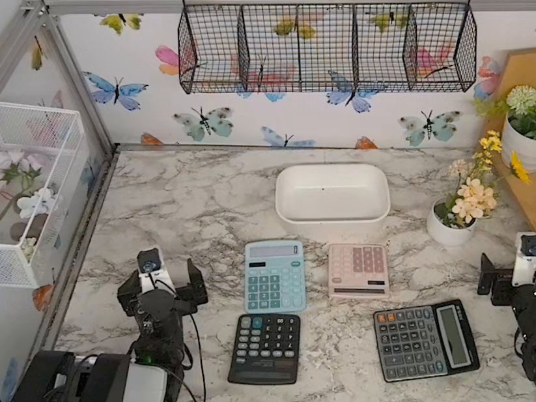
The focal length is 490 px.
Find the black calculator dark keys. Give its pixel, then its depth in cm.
(264, 348), 88.1 cm
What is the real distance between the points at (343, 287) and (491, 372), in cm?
30.6
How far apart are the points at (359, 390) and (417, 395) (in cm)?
10.1
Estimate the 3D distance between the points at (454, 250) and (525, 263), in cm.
22.7
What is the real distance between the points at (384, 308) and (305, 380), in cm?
20.7
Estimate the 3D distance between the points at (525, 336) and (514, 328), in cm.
17.1
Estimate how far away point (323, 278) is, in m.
1.000
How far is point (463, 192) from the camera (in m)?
0.911
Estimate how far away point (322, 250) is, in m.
1.044
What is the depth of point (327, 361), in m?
0.894
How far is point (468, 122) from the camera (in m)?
1.186
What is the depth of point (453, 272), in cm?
101.5
